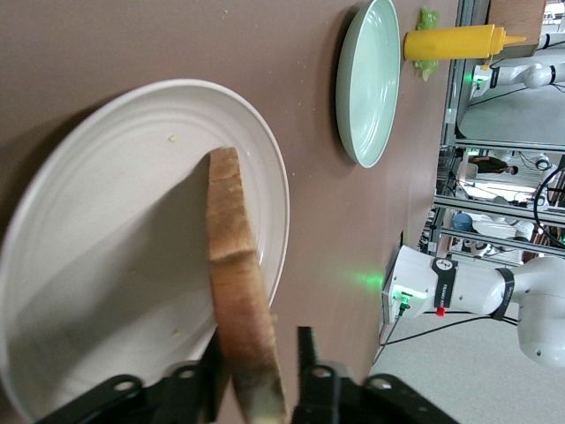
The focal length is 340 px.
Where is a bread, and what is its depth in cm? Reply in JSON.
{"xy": [245, 331], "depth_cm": 12.8}
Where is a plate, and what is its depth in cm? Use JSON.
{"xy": [107, 298], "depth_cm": 17.3}
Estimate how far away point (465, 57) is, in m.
0.582
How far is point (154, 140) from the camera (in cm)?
18.4
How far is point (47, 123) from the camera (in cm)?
14.3
